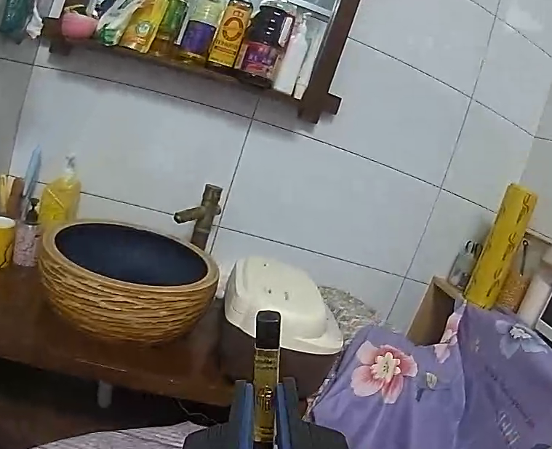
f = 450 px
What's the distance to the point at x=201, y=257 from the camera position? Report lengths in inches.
Maybe 39.2 inches.
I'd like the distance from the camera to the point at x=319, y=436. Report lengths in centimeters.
Looks like 9.0 centimeters.
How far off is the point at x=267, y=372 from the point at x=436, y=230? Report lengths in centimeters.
Somewhere around 130.2 centimeters.
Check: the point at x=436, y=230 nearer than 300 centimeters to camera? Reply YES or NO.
YES.
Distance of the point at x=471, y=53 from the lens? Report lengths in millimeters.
Estimated at 1190 millimeters.
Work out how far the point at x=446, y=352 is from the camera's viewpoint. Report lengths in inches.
It's 43.1 inches away.
